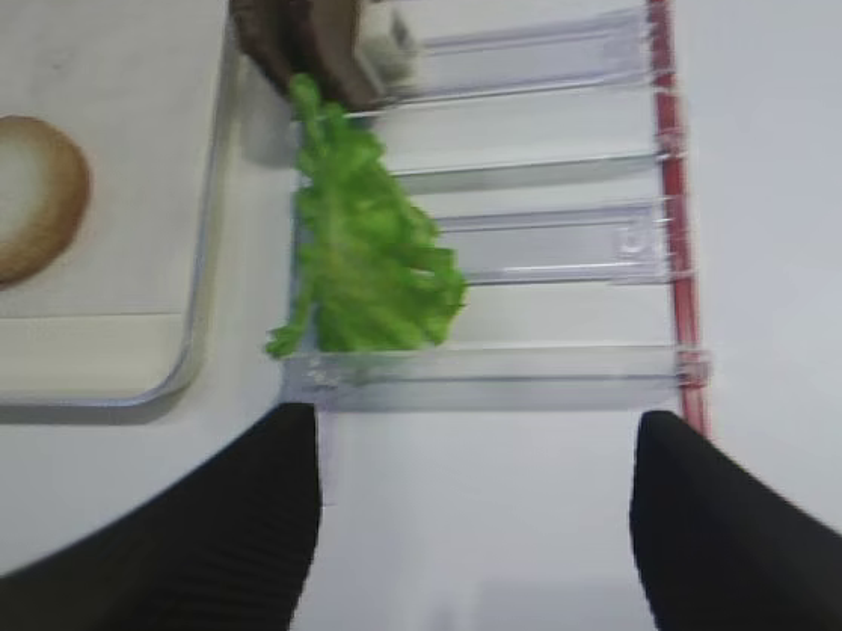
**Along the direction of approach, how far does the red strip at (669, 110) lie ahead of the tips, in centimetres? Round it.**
25 cm.

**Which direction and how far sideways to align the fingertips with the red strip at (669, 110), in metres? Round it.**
0.09 m right.

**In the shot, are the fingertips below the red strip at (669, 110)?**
Yes.

